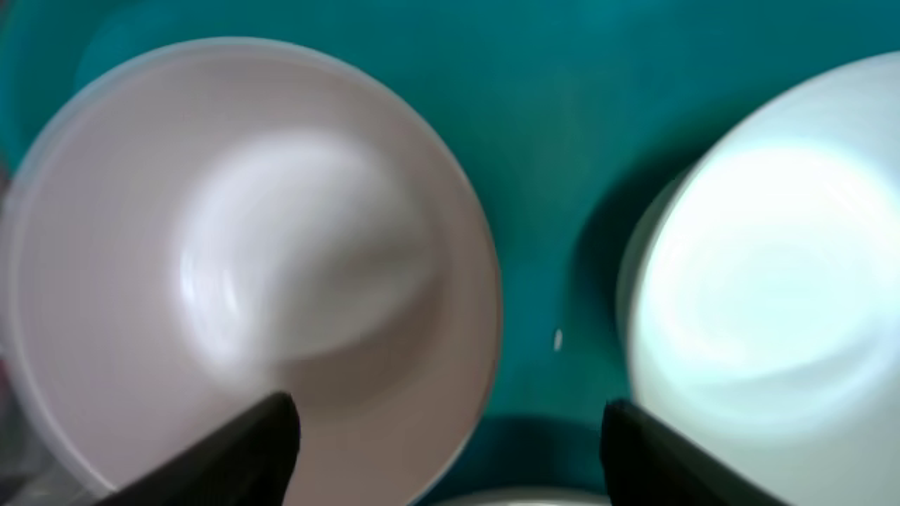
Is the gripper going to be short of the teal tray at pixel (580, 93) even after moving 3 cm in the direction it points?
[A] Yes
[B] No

A

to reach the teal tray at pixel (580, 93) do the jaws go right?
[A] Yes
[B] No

A

